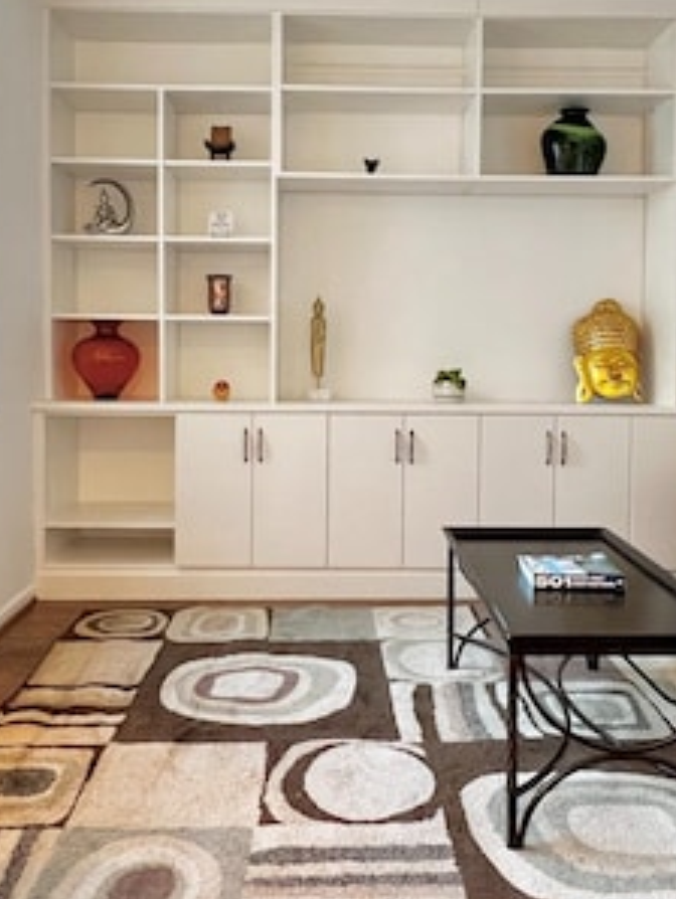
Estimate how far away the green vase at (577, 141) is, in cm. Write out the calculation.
Edges: (573, 105), (573, 176)
True size ~ 31.2 cm
Size in pixels = 176 - 105 = 71 px
Focal length ~ 860 px
Depth = focal length * true size / size in pixels = 860 * 31.2 / 71 = 377.9 cm
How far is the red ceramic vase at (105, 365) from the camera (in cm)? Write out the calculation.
Edges: (105, 320), (105, 401)
True size ~ 35.8 cm
Size in pixels = 401 - 320 = 81 px
Depth = focal length * true size / size in pixels = 860 * 35.8 / 81 = 380.1 cm
